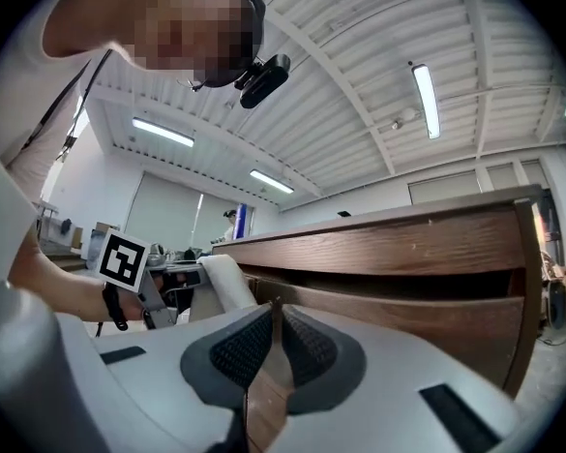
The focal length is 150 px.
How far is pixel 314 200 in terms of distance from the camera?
4.580 meters

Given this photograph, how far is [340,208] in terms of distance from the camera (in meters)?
3.891

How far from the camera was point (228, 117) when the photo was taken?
2.074 metres

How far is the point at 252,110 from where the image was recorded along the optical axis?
196.2 centimetres

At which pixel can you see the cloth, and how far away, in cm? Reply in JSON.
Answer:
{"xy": [224, 278], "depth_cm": 20.2}

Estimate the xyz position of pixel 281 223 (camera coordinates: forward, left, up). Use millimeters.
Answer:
(5513, 71, 129)

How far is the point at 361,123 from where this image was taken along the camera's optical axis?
1982 millimetres

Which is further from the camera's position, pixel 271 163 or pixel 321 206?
pixel 321 206

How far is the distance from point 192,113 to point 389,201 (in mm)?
4388

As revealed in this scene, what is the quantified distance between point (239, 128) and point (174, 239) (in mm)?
3410

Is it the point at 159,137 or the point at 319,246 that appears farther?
the point at 159,137

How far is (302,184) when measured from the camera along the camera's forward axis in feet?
12.108

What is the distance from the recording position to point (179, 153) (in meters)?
2.896

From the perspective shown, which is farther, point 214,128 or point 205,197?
point 205,197

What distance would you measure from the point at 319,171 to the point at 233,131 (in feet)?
7.011

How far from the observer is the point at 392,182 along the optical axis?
9.736 ft

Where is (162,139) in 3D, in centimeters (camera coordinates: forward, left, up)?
(238.8, 266.0, 195.3)

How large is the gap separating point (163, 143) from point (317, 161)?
355.7cm
